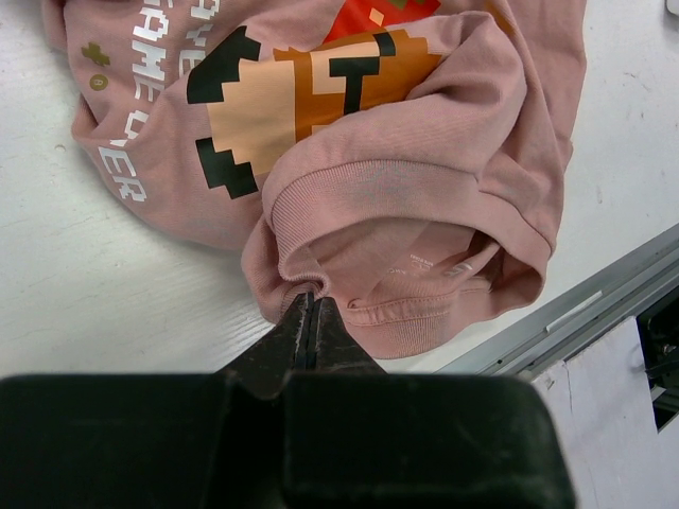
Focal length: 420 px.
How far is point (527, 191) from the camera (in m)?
0.229
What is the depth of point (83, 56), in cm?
16.5
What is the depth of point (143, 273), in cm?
19.9
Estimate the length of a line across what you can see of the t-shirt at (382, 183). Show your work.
Physical size: about 24.3 cm
Endpoints: (106, 183), (563, 183)
Size in pixels = 563 - 106 = 457 px
